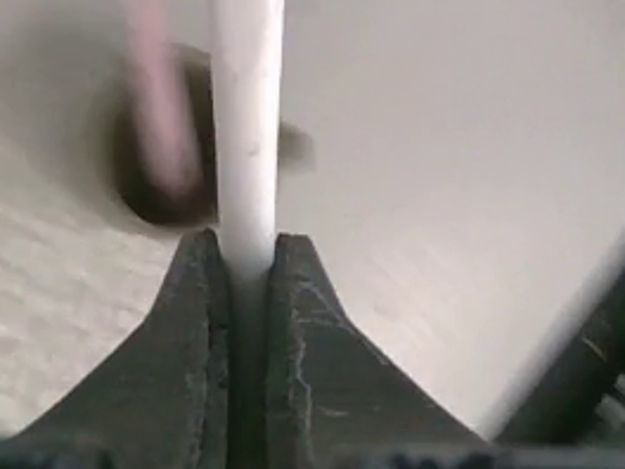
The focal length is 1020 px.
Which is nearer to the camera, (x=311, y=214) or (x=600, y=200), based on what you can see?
(x=311, y=214)

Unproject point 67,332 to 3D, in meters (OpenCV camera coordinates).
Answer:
(-0.091, 0.036, 0.380)

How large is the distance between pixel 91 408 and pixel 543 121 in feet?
1.334

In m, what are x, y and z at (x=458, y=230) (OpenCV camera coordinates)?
(0.062, -0.002, 0.447)

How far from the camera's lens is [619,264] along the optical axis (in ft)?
1.581

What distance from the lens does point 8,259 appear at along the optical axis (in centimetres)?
37.1

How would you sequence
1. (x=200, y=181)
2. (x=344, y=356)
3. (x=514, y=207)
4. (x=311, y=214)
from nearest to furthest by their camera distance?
(x=344, y=356) → (x=200, y=181) → (x=311, y=214) → (x=514, y=207)

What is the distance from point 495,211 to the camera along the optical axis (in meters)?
0.455

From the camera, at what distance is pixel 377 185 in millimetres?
432

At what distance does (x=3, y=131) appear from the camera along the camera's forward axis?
37.1 cm

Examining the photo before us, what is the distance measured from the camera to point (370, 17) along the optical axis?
43.3 cm

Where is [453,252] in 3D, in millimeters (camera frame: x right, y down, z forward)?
(60, 7, 446)

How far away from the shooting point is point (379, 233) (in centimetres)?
43.2

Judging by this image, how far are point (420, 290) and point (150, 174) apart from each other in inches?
5.35

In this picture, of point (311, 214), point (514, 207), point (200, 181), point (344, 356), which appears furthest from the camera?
point (514, 207)

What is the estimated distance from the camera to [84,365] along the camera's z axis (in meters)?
0.382

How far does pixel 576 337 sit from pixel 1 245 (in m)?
0.257

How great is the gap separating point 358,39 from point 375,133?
0.041 metres

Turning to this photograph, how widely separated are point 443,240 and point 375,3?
0.349 feet

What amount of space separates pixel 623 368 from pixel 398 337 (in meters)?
0.118

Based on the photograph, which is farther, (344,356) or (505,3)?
(505,3)

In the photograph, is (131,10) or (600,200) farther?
(600,200)

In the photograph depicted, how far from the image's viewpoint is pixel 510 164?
0.459 m
